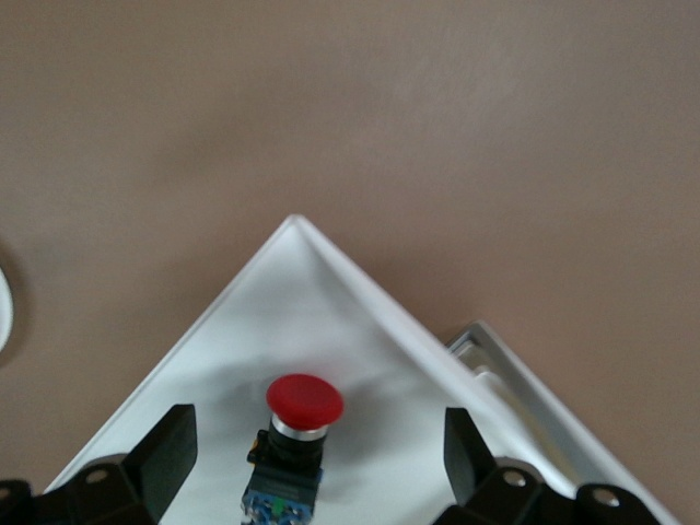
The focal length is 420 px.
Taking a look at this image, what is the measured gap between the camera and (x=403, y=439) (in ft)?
0.745

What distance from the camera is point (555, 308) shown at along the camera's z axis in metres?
0.369

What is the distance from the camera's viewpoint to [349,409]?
226mm

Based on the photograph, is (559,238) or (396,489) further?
(559,238)

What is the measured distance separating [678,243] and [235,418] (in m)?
0.376

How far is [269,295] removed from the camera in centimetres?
21.3

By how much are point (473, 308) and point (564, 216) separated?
0.110 meters

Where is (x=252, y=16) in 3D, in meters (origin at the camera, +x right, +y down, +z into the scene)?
(-0.080, -0.198, 0.335)

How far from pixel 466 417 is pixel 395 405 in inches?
3.59

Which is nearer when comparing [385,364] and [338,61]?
[385,364]

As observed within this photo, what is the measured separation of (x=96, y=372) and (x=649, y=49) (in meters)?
0.548

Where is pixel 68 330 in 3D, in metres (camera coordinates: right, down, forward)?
(-0.263, 0.062, 0.388)

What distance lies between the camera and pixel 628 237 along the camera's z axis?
355 millimetres

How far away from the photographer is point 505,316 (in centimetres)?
37.2

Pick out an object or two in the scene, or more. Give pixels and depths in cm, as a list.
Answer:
- red button (304, 399): 20.4 cm

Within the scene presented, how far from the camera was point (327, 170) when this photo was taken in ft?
1.165

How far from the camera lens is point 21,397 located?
401 mm
